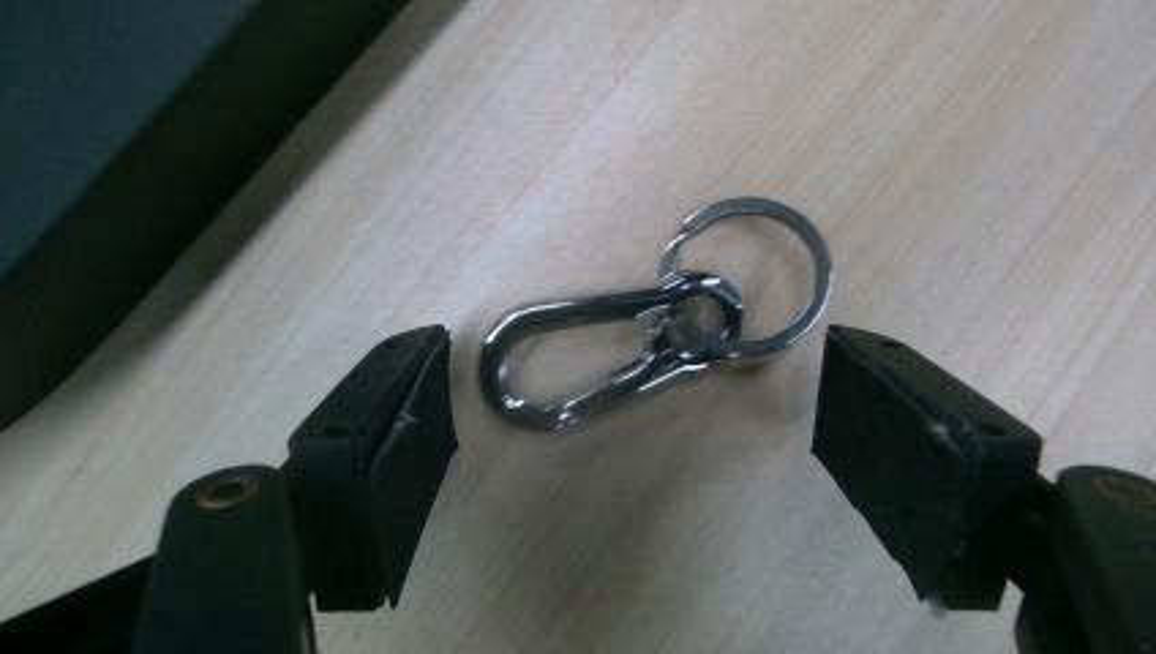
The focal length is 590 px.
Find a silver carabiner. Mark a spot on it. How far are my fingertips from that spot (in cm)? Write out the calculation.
Where the fingertips would meet: pixel (628, 366), depth ≈ 11.4 cm
Silver carabiner: pixel (672, 358), depth ≈ 11.4 cm
Ahead = object depth − fingertip depth = 11.4 − 11.4 = 0.0 cm
Right of the fingertips ≈ 0.8 cm
Down from the fingertips ≈ -0.2 cm
Distance = √(ahead² + right² + down²) = √(0.0² + 0.8² + (-0.2)²) = 0.8 cm
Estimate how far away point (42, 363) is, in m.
0.099
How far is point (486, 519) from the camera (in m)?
0.112
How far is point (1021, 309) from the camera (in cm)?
11.9
